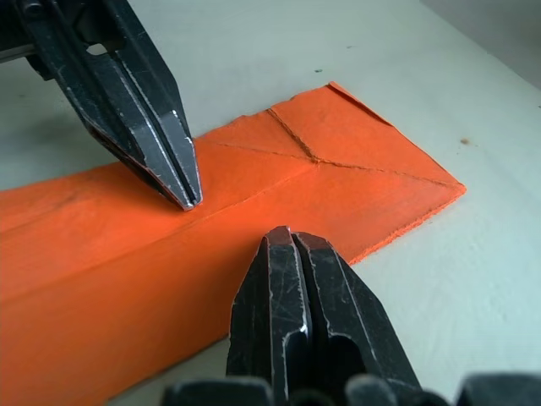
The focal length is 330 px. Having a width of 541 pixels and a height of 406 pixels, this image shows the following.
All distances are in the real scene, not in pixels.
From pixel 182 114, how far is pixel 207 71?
56 mm

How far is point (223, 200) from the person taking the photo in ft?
0.380

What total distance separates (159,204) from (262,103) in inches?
2.42

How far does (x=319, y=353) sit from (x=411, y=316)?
48 millimetres

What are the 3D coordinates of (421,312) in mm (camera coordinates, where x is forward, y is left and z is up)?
(97, -44, -33)

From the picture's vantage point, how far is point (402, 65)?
0.150 meters

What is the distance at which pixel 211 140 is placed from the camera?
0.130 meters

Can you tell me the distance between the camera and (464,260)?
0.106 meters

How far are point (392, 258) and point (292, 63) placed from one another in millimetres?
102

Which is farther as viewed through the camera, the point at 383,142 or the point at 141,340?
the point at 383,142

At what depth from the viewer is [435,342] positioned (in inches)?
3.64

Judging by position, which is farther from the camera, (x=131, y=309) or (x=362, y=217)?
(x=362, y=217)

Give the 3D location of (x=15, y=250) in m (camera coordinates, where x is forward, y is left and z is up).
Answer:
(0.099, 0.077, -0.015)

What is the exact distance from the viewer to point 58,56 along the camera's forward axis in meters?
0.095

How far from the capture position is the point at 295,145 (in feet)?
0.430

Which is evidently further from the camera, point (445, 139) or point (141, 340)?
point (445, 139)

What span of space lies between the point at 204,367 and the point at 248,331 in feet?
0.113

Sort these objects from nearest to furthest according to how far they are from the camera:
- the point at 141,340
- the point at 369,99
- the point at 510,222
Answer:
1. the point at 141,340
2. the point at 510,222
3. the point at 369,99

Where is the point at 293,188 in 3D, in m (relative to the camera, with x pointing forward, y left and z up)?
(0.121, -0.008, 0.004)

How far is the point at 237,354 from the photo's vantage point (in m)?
0.058

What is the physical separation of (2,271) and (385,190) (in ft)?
0.411

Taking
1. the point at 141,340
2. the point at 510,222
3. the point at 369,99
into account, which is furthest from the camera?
the point at 369,99

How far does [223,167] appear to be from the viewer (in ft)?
0.405
